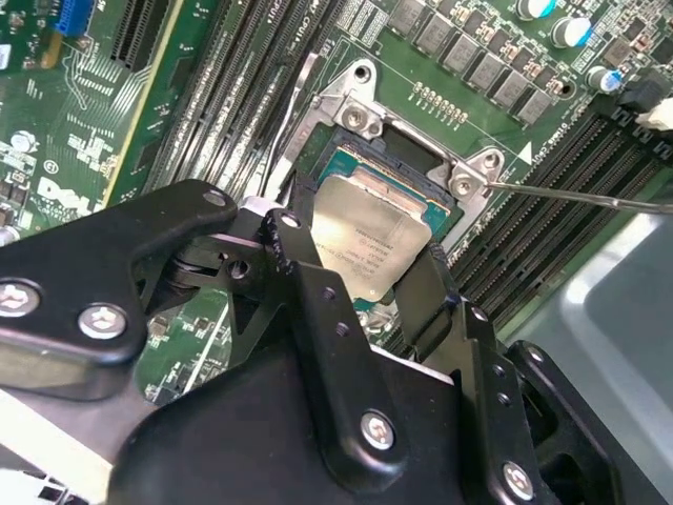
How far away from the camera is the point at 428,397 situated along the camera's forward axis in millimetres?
86

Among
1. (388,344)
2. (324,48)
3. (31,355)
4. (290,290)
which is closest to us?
(31,355)

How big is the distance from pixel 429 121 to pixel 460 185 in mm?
26

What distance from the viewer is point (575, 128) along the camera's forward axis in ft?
0.48

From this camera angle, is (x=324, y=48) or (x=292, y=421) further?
(x=324, y=48)

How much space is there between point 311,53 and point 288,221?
61mm

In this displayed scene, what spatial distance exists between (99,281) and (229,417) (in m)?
0.03

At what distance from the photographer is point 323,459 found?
6.2 centimetres

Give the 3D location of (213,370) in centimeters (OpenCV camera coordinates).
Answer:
(-6.0, 6.0, 20.5)

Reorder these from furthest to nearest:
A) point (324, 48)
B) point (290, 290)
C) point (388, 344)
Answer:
1. point (388, 344)
2. point (324, 48)
3. point (290, 290)

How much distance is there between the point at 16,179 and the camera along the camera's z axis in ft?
0.52

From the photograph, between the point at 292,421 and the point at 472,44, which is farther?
the point at 472,44

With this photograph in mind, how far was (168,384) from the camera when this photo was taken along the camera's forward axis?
21.0 centimetres

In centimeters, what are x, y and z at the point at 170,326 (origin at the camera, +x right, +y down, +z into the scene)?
(-7.6, 3.6, 19.2)

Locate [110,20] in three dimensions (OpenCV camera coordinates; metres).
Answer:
(-0.072, -0.074, 0.133)

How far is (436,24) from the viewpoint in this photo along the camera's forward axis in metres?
0.13

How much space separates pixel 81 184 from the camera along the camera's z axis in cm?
15.9

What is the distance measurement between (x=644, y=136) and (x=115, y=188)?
170 millimetres

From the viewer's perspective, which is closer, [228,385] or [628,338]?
[228,385]

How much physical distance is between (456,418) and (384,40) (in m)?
0.11

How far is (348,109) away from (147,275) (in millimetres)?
86

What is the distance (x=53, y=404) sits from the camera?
0.06 metres

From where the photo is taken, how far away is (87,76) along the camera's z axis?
5.54 inches
